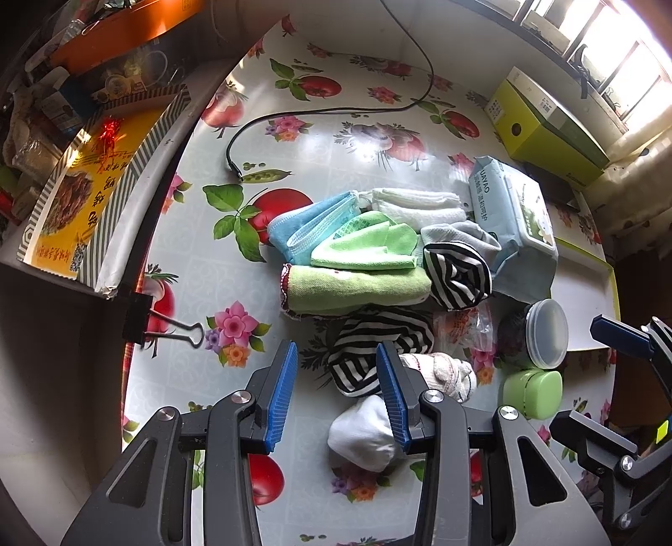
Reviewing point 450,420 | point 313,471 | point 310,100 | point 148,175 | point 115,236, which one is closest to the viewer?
point 450,420

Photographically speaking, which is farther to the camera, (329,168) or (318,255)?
(329,168)

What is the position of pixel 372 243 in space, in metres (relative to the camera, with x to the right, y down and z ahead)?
(0.034, -0.034, 0.227)

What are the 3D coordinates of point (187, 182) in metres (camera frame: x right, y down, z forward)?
(-0.162, -0.110, 0.239)

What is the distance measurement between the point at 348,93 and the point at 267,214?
0.256 metres

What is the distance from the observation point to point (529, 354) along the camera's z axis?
0.187 metres

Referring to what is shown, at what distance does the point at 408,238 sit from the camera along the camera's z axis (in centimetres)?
23.4

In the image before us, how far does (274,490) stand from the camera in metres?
0.175

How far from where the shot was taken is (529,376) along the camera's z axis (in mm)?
189

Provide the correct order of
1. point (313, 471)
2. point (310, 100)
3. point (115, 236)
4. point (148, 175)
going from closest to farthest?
point (313, 471) → point (115, 236) → point (148, 175) → point (310, 100)

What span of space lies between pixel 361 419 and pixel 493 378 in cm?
15.8

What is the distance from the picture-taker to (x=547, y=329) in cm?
18.5

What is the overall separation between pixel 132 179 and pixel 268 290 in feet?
0.782

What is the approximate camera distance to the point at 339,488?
182mm

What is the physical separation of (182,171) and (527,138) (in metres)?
0.506

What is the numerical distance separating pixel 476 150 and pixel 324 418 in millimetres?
419

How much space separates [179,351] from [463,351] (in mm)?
276

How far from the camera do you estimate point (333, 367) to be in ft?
0.660

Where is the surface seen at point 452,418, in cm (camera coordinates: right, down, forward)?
(3.6, 4.2, 6.5)

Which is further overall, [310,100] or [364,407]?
[310,100]

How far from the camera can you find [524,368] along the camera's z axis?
0.207 m

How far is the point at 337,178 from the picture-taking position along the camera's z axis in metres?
0.269

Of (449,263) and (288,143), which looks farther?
(288,143)
